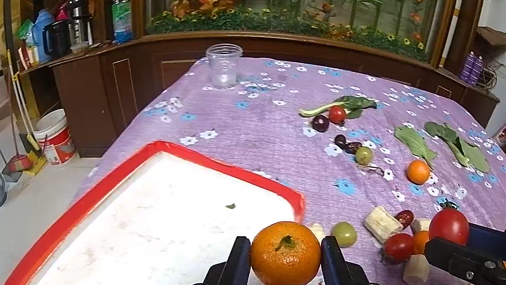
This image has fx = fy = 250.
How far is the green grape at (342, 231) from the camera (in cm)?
25.0
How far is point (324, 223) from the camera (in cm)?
26.2
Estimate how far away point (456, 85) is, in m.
1.23
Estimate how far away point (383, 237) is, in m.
0.23
